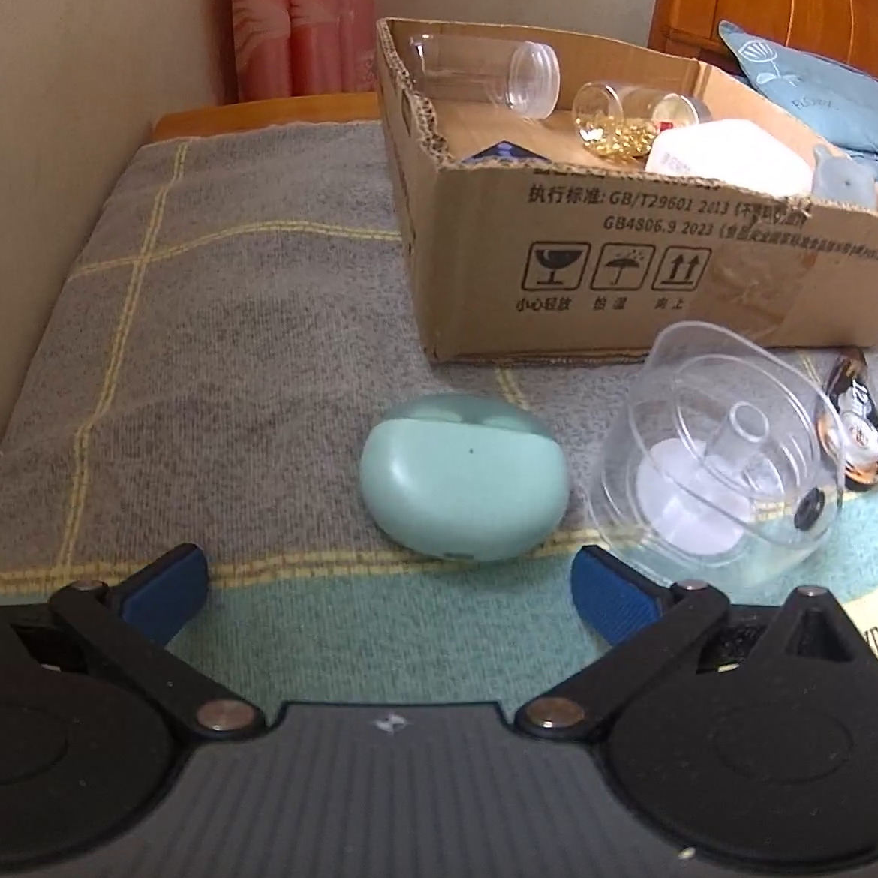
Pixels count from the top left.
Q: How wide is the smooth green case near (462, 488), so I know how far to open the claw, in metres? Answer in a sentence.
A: To grasp the smooth green case near (462, 488), the gripper must open about 0.058 metres.
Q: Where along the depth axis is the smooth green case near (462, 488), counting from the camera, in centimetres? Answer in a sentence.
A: From the lens, the smooth green case near (462, 488) is about 14.5 centimetres away.
